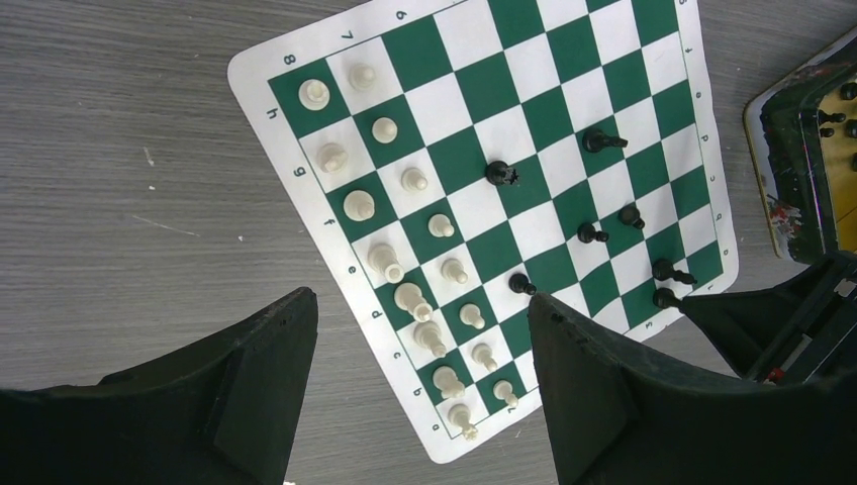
[request] Relative to the hand, does the board at (507, 73) fall on the left or right?
[reply] Right.
[request] You're trying to reach the black pawn at (665, 273). Move left or right?
[reply] Right.
[request] Along the gripper's pointing direction, how far is the fingertip plane from the black pawn at (665, 273)? Report lengths in m.
[reply] 0.139 m.
[request] how far do I still have to push forward to be even with the board at (507, 73)
Report lengths in m.
[reply] 0.200 m.
